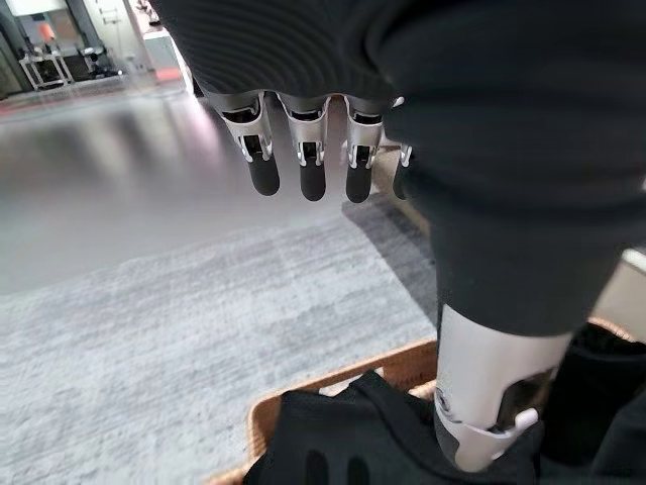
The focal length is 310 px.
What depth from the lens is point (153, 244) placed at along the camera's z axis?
1.024 meters

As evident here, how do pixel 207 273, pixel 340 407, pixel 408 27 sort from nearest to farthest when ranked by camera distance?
pixel 408 27 → pixel 340 407 → pixel 207 273

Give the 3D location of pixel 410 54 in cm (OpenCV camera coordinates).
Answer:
(1.4, -3.5, 5.3)

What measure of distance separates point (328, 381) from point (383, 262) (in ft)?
1.479

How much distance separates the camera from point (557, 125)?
4.7 centimetres

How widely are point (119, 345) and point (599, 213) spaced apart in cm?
82.8

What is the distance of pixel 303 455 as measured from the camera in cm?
23.6

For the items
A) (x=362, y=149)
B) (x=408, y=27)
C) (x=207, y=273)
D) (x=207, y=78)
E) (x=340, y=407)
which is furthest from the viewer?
(x=207, y=273)

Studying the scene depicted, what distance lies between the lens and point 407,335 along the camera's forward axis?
2.010ft

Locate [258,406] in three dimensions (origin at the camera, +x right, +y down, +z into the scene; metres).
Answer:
(-0.086, 0.180, 0.393)

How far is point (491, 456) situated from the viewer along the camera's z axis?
91 mm

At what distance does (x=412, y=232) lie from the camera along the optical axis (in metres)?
0.887

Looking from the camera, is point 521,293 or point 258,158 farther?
point 258,158

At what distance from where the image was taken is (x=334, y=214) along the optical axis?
1.026 meters

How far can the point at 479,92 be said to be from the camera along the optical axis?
4.9 centimetres

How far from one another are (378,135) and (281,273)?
2.290ft

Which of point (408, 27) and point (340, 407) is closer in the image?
point (408, 27)

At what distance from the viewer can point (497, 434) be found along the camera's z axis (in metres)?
0.084

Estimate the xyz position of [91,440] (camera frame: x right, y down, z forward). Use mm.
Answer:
(-391, 294, 521)

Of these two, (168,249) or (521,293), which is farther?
(168,249)

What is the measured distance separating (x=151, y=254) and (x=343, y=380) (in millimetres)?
820

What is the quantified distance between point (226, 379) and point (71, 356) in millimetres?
375

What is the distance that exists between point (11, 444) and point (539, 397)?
795 mm
